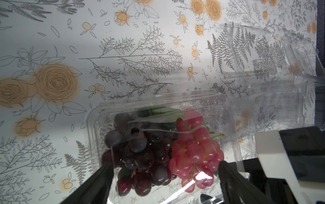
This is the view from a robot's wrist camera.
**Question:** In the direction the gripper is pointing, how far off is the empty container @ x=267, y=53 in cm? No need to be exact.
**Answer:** 26

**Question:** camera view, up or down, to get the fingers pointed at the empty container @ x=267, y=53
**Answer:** up

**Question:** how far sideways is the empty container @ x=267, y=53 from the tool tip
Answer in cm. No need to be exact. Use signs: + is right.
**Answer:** +27

